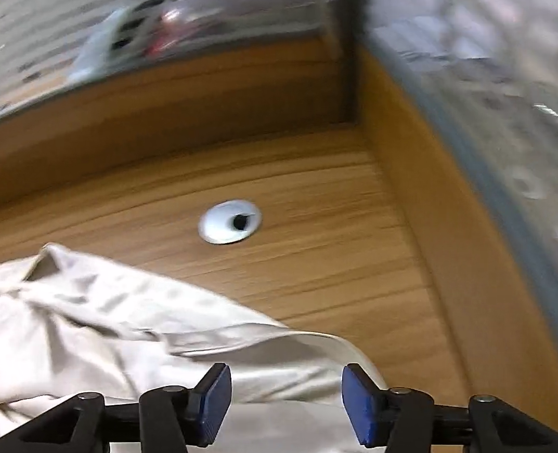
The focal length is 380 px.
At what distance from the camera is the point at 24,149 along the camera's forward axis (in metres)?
0.468

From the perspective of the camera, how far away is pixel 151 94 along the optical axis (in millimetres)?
468

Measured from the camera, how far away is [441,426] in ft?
0.246

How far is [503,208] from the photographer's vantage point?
23.0 centimetres

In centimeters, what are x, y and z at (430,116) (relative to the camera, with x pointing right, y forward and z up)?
(13.6, 32.3, 10.4)

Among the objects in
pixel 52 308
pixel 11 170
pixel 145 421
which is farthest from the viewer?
pixel 11 170

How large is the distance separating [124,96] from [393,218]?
0.370 m

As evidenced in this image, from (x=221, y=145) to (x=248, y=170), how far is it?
0.070 m

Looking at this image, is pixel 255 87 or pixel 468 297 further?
pixel 255 87

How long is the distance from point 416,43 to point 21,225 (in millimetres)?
579

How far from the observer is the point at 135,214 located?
18.88 inches

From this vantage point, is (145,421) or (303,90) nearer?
(145,421)

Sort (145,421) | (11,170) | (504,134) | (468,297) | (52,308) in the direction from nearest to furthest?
(145,421) → (504,134) → (468,297) → (52,308) → (11,170)

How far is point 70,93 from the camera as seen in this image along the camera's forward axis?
43.9 centimetres

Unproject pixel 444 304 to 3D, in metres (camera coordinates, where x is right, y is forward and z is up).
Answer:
(0.154, 0.332, -0.069)

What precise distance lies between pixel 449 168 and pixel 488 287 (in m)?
0.105

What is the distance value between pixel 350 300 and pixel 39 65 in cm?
48.1

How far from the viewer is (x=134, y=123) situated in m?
0.491

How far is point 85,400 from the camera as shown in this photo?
3.10 inches

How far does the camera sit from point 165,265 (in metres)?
0.418

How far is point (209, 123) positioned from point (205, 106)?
27 millimetres

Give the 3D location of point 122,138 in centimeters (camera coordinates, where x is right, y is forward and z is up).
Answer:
(-21.6, 50.0, 12.8)

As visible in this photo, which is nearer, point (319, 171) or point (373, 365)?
point (373, 365)
